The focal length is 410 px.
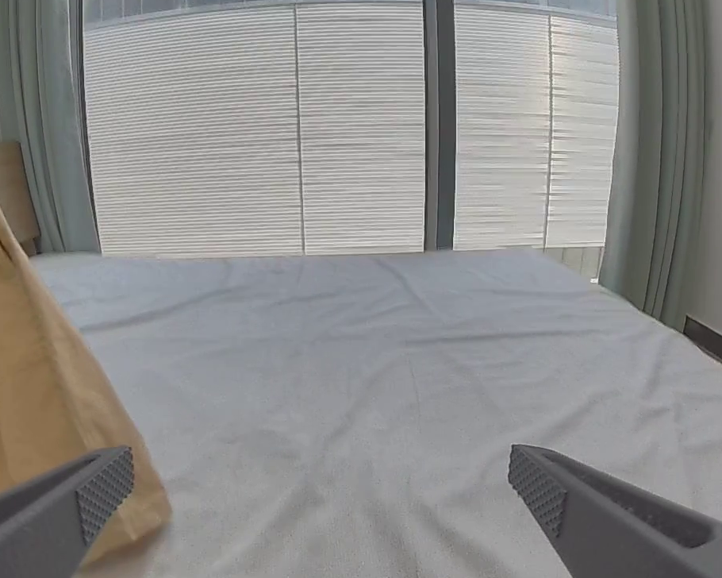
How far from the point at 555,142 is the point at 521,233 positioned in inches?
14.63

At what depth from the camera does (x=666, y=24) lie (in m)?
1.16

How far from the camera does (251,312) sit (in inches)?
37.77

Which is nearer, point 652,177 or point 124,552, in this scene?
point 124,552

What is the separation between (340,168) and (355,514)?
129.9 cm

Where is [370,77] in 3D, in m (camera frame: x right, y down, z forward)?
(0.046, -0.787, 1.421)

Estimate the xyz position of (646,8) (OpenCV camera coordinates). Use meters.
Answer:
(1.090, -0.991, 1.148)

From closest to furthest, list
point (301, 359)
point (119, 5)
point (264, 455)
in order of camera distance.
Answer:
point (264, 455), point (301, 359), point (119, 5)

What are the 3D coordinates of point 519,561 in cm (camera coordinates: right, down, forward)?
(15.9, 26.9, 36.0)

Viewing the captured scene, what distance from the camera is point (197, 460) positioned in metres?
0.50

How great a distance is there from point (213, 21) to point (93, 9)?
54.5 cm

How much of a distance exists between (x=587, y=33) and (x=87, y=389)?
1.83 m

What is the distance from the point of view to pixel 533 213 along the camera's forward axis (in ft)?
4.97

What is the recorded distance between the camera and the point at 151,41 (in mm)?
1292

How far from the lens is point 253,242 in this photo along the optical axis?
156.8cm

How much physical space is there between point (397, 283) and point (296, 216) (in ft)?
1.95

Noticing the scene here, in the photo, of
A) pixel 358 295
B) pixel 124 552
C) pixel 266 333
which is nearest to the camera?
pixel 124 552

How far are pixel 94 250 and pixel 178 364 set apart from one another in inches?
41.57

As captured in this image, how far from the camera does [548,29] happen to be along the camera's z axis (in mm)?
1296

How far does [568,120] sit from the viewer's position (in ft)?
4.61

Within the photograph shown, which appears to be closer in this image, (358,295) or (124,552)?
(124,552)

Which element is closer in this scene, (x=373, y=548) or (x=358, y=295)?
(x=373, y=548)

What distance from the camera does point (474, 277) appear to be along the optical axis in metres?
1.20
